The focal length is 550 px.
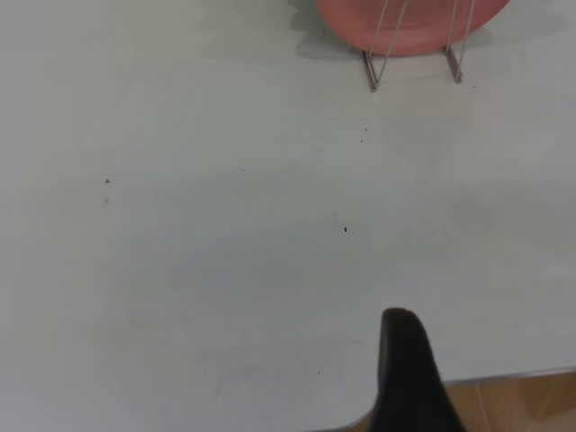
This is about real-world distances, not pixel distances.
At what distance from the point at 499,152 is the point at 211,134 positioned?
0.265 meters

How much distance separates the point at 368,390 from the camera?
0.411 m

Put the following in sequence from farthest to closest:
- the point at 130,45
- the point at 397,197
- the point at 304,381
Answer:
the point at 130,45 → the point at 397,197 → the point at 304,381

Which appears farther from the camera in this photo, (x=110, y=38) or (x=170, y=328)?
(x=110, y=38)

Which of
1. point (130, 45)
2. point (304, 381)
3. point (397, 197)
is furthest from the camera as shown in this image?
point (130, 45)

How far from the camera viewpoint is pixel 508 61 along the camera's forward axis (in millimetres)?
553

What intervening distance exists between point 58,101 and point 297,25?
25.1 cm

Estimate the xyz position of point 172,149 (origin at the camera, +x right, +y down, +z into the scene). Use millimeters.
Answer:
(-112, -67, 510)

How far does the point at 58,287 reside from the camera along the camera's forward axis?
0.450 m

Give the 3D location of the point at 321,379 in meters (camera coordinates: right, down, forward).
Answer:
(0.021, 0.118, 0.415)

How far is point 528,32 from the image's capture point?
1.873ft

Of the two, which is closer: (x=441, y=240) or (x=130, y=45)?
(x=441, y=240)

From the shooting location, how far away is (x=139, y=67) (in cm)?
55.4

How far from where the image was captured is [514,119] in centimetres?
52.1

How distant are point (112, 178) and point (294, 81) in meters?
0.197

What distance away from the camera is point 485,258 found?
45.7 cm

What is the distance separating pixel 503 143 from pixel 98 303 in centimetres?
38.0

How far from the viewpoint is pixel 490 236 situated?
466 millimetres

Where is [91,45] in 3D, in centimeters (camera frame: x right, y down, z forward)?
(-20.7, -18.1, 56.8)

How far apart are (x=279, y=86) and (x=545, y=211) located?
0.269m

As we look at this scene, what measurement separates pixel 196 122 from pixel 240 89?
0.185ft

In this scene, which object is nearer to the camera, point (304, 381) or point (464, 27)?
point (304, 381)

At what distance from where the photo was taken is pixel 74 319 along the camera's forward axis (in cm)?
43.9
